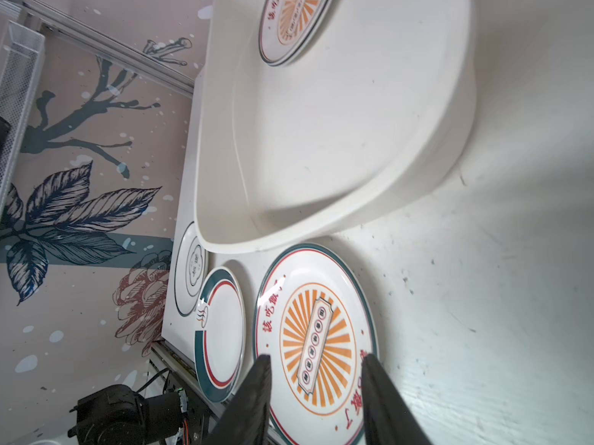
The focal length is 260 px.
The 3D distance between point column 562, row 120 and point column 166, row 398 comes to 61 centimeters.
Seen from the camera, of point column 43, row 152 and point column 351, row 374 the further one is point column 43, row 152.
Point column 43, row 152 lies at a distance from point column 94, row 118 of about 14 centimeters.
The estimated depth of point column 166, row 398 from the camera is 47 centimeters.
